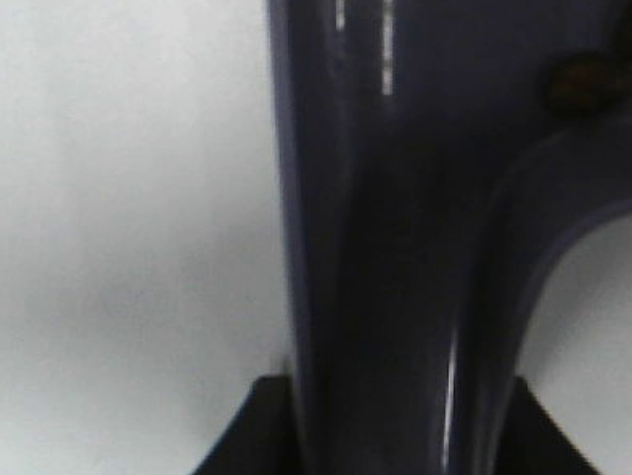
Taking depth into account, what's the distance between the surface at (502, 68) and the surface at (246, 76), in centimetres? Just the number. 4
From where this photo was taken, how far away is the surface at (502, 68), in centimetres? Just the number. 11
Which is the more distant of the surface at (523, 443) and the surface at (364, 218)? surface at (364, 218)
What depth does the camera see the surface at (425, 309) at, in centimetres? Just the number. 12
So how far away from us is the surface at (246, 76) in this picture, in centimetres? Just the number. 11
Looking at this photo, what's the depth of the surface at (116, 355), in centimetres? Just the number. 13
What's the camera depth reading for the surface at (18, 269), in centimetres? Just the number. 12
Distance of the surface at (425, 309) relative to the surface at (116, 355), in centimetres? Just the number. 5
